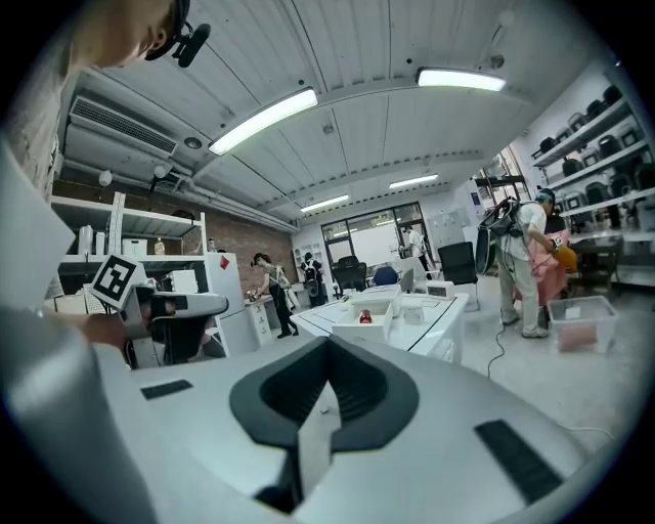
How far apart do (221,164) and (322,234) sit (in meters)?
3.09

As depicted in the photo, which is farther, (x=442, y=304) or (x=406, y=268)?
(x=406, y=268)

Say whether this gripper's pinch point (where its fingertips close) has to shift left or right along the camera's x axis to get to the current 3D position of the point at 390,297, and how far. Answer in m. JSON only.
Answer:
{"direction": "right", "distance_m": 0.263}

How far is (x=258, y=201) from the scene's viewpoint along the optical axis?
132.52 inches

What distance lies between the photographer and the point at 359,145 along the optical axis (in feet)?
7.32

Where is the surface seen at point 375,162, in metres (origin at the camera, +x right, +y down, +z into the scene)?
(0.953, -1.944, 2.742)

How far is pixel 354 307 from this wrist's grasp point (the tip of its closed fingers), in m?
0.59

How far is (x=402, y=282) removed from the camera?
1828 mm

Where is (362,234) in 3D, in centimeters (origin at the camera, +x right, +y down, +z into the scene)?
(101.7, -69.3, 438.0)

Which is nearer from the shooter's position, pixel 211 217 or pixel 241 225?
pixel 211 217

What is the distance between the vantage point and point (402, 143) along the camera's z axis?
2221 mm

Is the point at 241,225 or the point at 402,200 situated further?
the point at 402,200

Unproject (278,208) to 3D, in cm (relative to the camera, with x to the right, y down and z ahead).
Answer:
(-117.6, -121.8, 353.2)

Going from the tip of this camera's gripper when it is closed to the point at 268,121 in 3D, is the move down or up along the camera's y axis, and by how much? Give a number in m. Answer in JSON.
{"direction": "up", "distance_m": 1.365}

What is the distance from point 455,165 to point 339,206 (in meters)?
3.33

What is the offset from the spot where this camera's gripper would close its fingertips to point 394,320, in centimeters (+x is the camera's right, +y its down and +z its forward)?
(26.5, 18.8, 44.0)

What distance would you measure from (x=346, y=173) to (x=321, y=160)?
0.75 metres

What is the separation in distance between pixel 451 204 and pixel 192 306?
549.2 centimetres

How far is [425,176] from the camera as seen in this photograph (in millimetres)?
2875

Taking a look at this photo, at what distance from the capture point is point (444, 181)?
370.9cm

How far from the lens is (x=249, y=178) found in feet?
8.15

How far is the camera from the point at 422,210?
3.99 meters

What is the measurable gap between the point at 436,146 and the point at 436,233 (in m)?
2.37

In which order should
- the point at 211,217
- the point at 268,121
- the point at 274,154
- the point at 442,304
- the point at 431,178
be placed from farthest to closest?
the point at 431,178 > the point at 211,217 > the point at 274,154 > the point at 268,121 > the point at 442,304

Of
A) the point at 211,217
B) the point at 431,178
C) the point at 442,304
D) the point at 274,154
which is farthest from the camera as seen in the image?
the point at 431,178

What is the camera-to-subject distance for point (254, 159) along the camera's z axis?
6.707 feet

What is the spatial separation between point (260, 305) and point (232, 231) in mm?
1634
